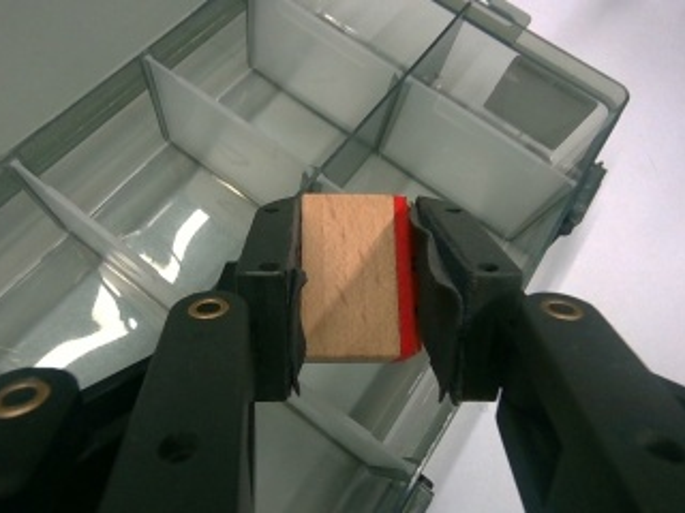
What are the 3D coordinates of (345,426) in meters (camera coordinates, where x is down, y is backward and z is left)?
(0.040, -0.109, -0.001)

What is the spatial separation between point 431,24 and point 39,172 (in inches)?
7.05

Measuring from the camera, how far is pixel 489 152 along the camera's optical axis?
0.152m

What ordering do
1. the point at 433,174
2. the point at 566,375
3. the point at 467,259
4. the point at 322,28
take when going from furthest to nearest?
the point at 433,174 > the point at 322,28 > the point at 467,259 > the point at 566,375

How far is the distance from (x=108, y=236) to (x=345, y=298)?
0.063m

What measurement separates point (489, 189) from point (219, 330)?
124mm

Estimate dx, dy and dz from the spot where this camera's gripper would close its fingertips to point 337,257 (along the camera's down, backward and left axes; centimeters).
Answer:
(-0.2, 1.3, 0.7)

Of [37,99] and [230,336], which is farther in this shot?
[37,99]

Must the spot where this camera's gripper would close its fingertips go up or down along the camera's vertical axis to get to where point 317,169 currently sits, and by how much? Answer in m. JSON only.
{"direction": "up", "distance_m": 0.026}

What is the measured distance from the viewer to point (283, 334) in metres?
0.078

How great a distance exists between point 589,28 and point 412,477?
0.239 meters

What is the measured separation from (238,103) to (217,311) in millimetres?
132

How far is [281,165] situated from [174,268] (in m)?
0.052

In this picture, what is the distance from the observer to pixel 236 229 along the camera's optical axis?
0.163 metres

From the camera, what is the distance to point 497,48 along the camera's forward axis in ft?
0.574

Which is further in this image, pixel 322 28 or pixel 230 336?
pixel 322 28

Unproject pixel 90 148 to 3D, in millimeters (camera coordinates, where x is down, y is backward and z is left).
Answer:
(-39, -165, 91)

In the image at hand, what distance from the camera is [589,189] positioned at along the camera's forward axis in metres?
0.154

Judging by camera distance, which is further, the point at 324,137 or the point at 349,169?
the point at 324,137

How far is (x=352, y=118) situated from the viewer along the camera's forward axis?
0.179 meters

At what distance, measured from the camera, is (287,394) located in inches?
3.23

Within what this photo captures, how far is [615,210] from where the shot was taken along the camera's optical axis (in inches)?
7.67

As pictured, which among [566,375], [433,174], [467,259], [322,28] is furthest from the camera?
[433,174]

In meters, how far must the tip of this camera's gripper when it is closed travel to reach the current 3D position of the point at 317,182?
0.032

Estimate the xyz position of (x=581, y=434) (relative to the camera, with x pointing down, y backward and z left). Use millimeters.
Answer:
(21, -55, -28)

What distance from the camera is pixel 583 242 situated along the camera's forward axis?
18.6cm

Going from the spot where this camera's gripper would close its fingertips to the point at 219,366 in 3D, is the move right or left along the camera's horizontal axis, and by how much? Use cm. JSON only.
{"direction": "left", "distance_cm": 2.2}
